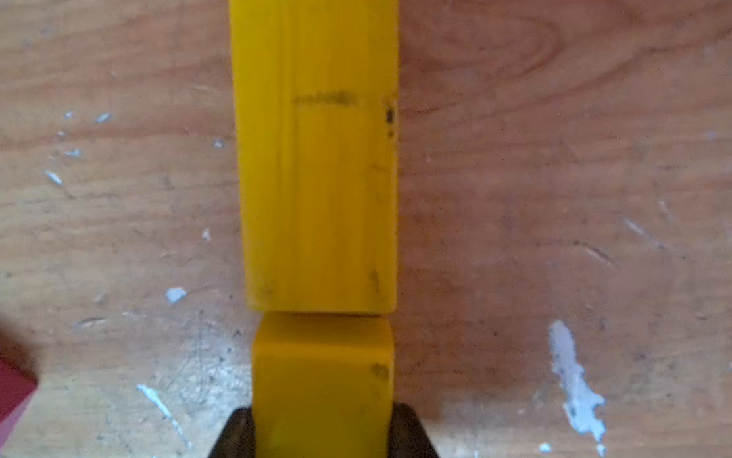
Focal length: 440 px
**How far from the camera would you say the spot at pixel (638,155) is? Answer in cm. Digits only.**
9.5

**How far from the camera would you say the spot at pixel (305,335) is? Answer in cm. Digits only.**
8.5

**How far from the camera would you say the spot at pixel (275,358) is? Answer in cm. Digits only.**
8.4

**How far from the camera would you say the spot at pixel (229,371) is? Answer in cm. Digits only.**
10.7

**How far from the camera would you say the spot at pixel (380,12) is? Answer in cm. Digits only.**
7.0

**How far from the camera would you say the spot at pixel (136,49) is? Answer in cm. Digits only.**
8.6

